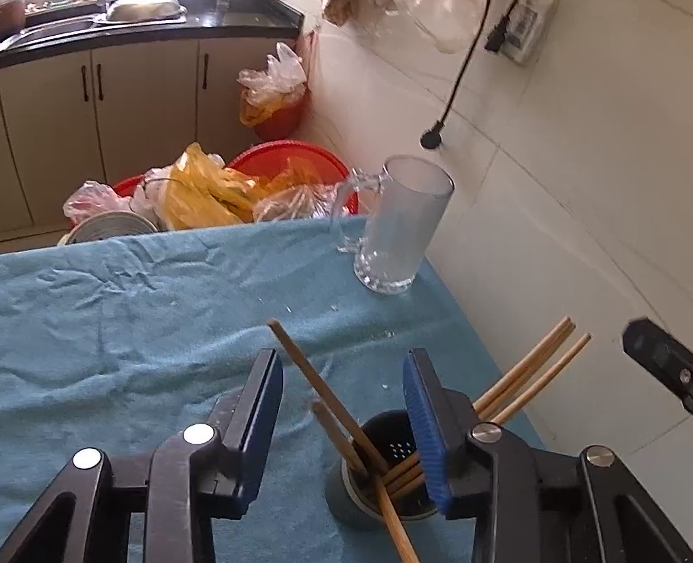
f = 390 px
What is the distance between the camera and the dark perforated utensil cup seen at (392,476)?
Depth: 23.6 centimeters.
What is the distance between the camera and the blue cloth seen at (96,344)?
Depth: 33.0 centimeters.
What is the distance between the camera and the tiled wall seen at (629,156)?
Depth: 33.0 centimeters.
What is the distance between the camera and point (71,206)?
Depth: 65.4 centimeters.
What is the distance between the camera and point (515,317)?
Depth: 54.1 centimeters.
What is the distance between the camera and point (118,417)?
Depth: 29.1 centimeters.
